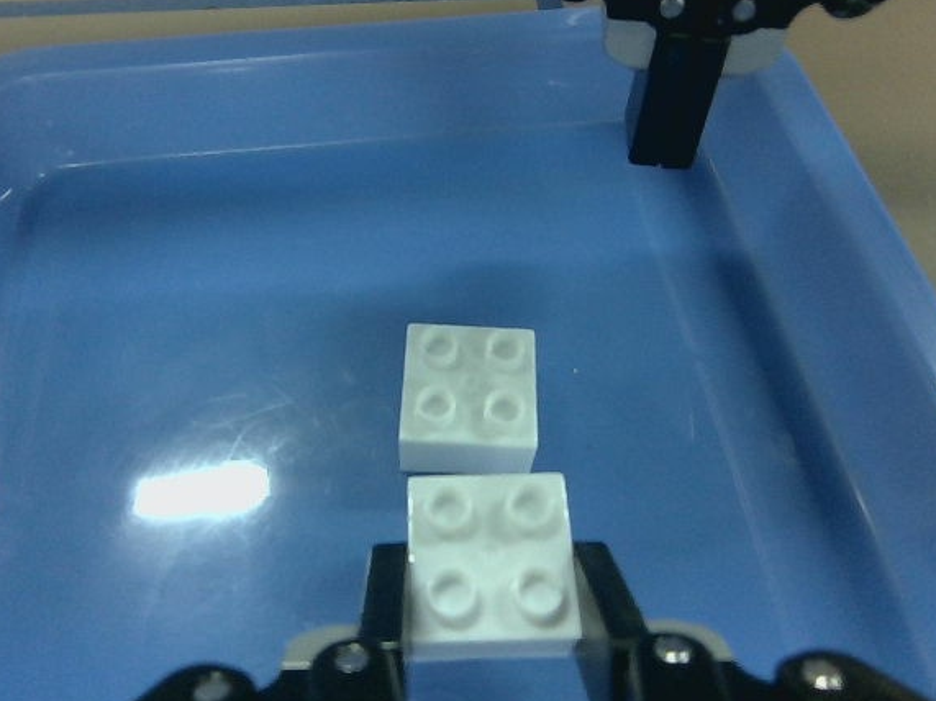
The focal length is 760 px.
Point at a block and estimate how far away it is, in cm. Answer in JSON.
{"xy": [468, 398], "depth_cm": 18.1}
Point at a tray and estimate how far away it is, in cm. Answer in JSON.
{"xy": [179, 246], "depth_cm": 23.1}
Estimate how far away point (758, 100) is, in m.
0.236
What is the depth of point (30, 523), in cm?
18.4
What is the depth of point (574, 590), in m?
0.140
